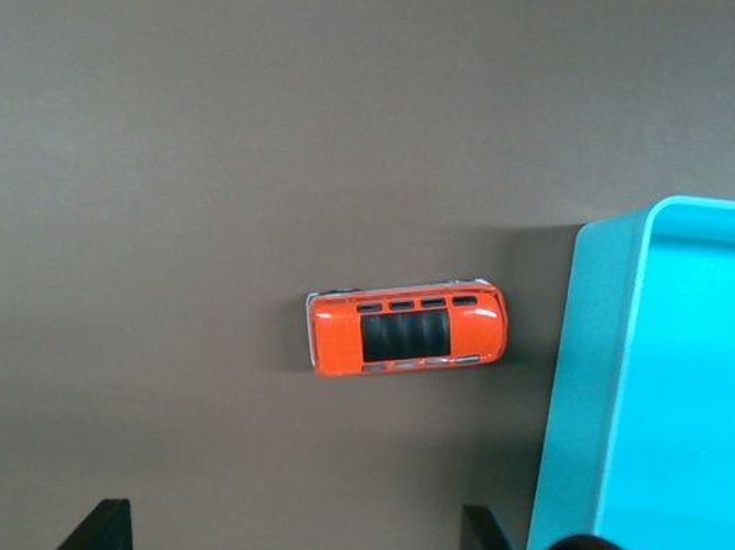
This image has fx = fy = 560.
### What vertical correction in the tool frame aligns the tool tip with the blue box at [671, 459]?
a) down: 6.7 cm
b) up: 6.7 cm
a) down: 6.7 cm

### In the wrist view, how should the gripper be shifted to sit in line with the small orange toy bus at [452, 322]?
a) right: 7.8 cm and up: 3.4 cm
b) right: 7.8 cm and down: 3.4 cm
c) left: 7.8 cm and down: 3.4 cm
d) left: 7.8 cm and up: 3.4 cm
a) right: 7.8 cm and up: 3.4 cm

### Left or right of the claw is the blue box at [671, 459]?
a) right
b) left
a) right

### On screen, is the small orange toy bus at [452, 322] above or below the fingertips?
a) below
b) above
b) above

